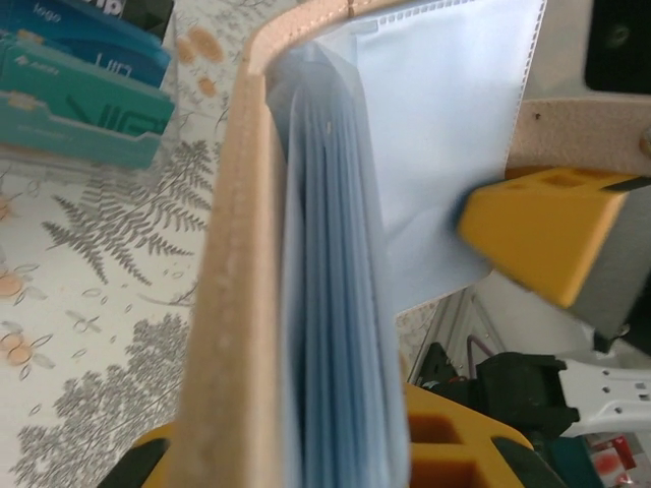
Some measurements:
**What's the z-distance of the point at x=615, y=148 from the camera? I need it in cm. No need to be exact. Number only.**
12

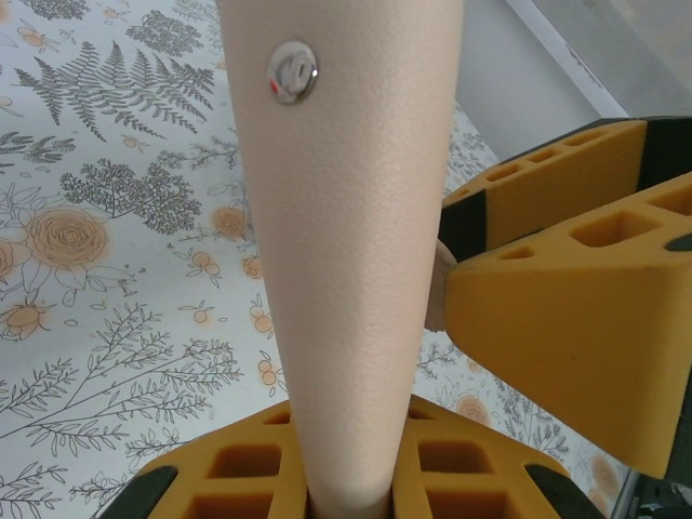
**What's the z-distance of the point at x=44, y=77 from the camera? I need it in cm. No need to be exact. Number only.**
29

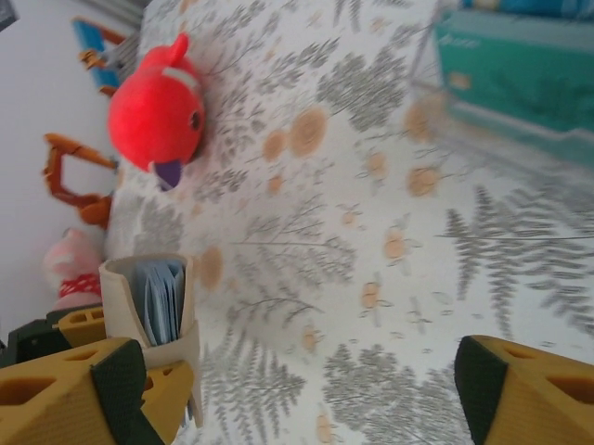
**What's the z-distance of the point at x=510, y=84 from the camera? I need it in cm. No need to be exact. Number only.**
15

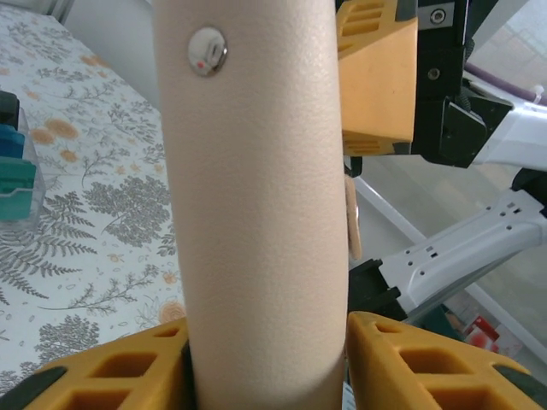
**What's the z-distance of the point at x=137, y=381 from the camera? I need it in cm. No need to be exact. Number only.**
6

